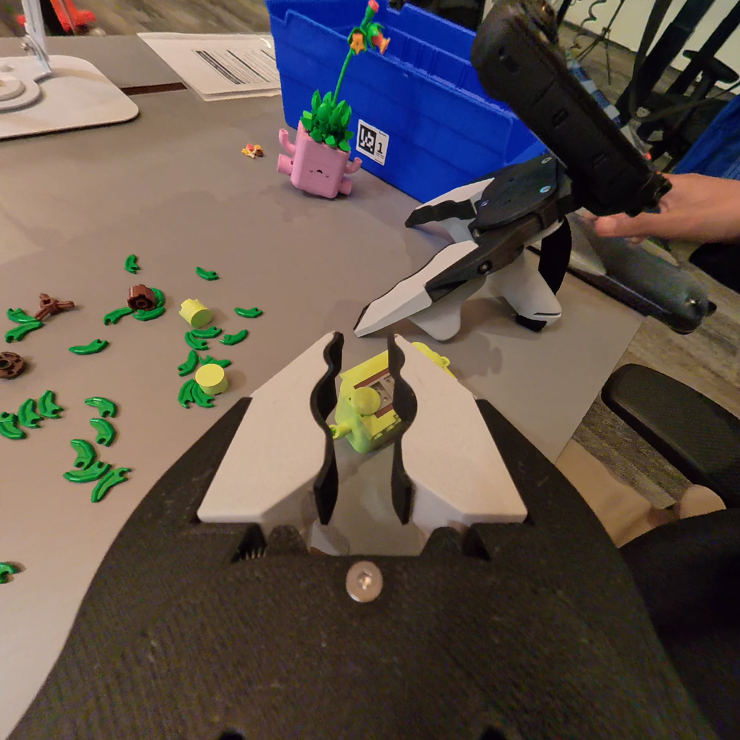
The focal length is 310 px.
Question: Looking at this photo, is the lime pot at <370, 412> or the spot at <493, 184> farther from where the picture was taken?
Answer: spot at <493, 184>

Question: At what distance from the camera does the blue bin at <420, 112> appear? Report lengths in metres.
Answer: 0.286

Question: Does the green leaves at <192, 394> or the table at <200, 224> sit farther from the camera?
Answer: table

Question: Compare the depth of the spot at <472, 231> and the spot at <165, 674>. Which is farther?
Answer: spot at <472, 231>

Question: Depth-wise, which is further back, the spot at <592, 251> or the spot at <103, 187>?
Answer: spot at <592, 251>

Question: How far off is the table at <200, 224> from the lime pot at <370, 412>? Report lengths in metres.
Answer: 0.238

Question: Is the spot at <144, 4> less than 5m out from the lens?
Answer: Yep.

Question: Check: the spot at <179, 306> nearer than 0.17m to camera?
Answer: Nope.

